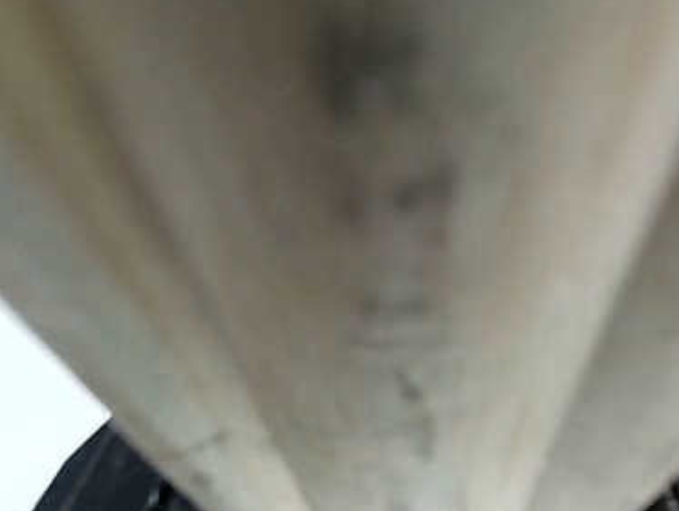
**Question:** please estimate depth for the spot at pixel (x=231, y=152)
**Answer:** The distance from the camera to the spot at pixel (x=231, y=152) is 0.051 metres.

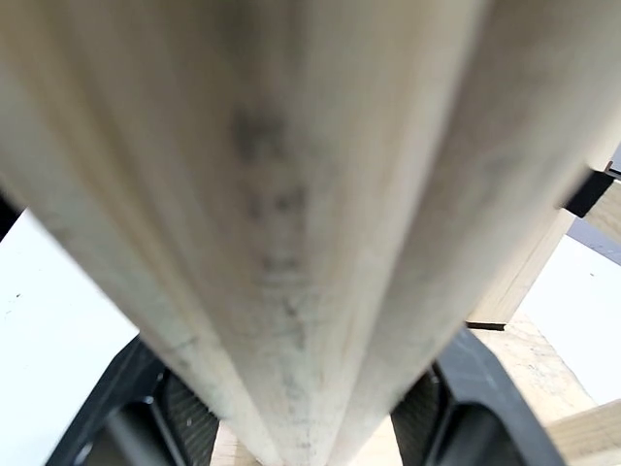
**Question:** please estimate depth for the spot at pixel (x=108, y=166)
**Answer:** The distance from the camera to the spot at pixel (x=108, y=166) is 0.049 metres.

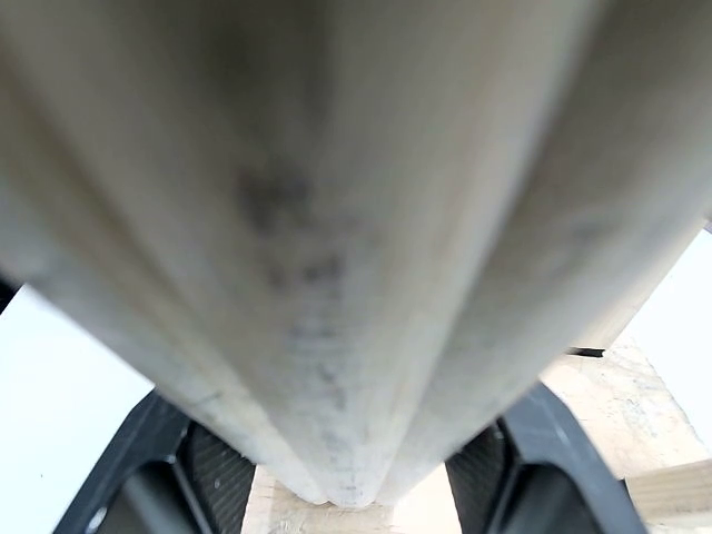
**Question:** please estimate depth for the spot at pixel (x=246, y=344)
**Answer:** The distance from the camera to the spot at pixel (x=246, y=344) is 0.054 metres.

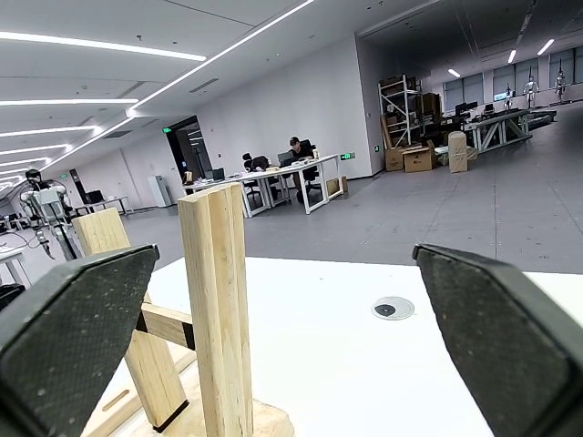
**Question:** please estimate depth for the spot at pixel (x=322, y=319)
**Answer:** The distance from the camera to the spot at pixel (x=322, y=319) is 0.414 metres.

